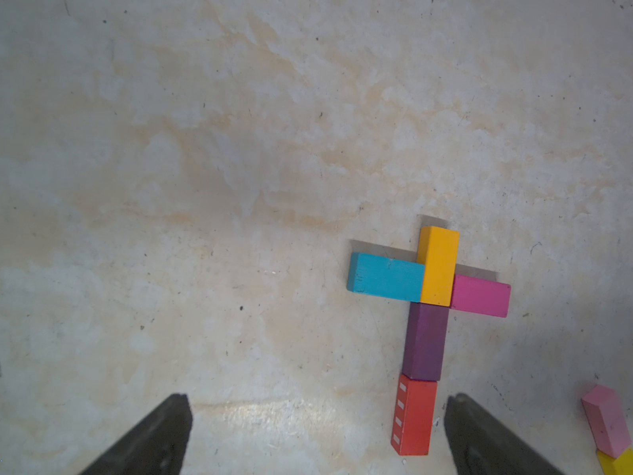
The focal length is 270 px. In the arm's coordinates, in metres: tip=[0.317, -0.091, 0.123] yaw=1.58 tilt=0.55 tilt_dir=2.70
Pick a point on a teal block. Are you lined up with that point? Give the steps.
Teal block: pixel (385, 276)
Spot straight below the gripper: (271, 323)
Offset right in the image ≈ 0.087 m
Offset up in the image ≈ 0.032 m
Image right, in the arm's axes = (cos(yaw), sin(yaw)) = (cos(1.58), sin(1.58)) = (-0.009, 1.000)
Image up, in the arm's axes = (-sin(yaw), cos(yaw)) = (-1.000, -0.009)
Move = offset right * image right + offset up * image up = 0.087 * (-0.009, 1.000) + 0.032 * (-1.000, -0.009) = (-0.033, 0.087) m
New position = tip + move = (0.317, -0.091) + (-0.033, 0.087) = (0.284, -0.004) m
Length of the move = sqrt((-0.033)^2 + 0.087^2) = 0.093 m
Lined up (within 0.02 m)? 0.093 >= 0.02, so no
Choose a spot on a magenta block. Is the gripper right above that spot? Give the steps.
Magenta block: pixel (481, 295)
Spot straight below the gripper: (271, 323)
Offset right in the image ≈ 0.177 m
Offset up in the image ≈ 0.015 m
Image right, in the arm's axes = (cos(yaw), sin(yaw)) = (cos(1.58), sin(1.58)) = (-0.009, 1.000)
Image up, in the arm's axes = (-sin(yaw), cos(yaw)) = (-1.000, -0.009)
Move = offset right * image right + offset up * image up = 0.177 * (-0.009, 1.000) + 0.015 * (-1.000, -0.009) = (-0.017, 0.177) m
New position = tip + move = (0.317, -0.091) + (-0.017, 0.177) = (0.300, 0.086) m
Length of the move = sqrt((-0.017)^2 + 0.177^2) = 0.178 m
Lined up (within 0.02 m)? 0.178 >= 0.02, so no
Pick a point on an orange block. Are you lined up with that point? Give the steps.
Orange block: pixel (438, 265)
Spot straight below the gripper: (271, 323)
Offset right in the image ≈ 0.135 m
Offset up in the image ≈ 0.040 m
Image right, in the arm's axes = (cos(yaw), sin(yaw)) = (cos(1.58), sin(1.58)) = (-0.009, 1.000)
Image up, in the arm's axes = (-sin(yaw), cos(yaw)) = (-1.000, -0.009)
Move = offset right * image right + offset up * image up = 0.135 * (-0.009, 1.000) + 0.040 * (-1.000, -0.009) = (-0.041, 0.135) m
New position = tip + move = (0.317, -0.091) + (-0.041, 0.135) = (0.276, 0.044) m
Length of the move = sqrt((-0.041)^2 + 0.135^2) = 0.141 m
Lined up (within 0.02 m)? 0.141 >= 0.02, so no
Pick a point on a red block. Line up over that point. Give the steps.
Red block: pixel (414, 415)
Spot straight below the gripper: (271, 323)
Offset right in the image ≈ 0.112 m
Offset up in the image ≈ -0.073 m
Image right, in the arm's axes = (cos(yaw), sin(yaw)) = (cos(1.58), sin(1.58)) = (-0.009, 1.000)
Image up, in the arm's axes = (-sin(yaw), cos(yaw)) = (-1.000, -0.009)
Move = offset right * image right + offset up * image up = 0.112 * (-0.009, 1.000) + (-0.073) * (-1.000, -0.009) = (0.072, 0.113) m
New position = tip + move = (0.317, -0.091) + (0.072, 0.113) = (0.389, 0.022) m
Length of the move = sqrt(0.072^2 + 0.113^2) = 0.134 m
Lined up before the move (within 0.02 m)? 0.134 >= 0.02, so no
